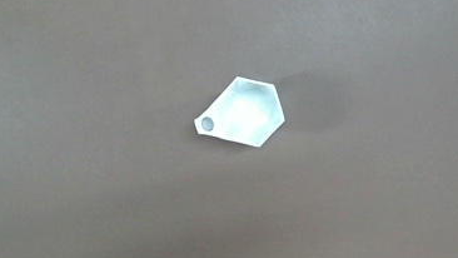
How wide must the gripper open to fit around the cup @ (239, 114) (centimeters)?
About 9.6 cm.
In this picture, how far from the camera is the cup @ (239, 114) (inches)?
About 24.3 in.
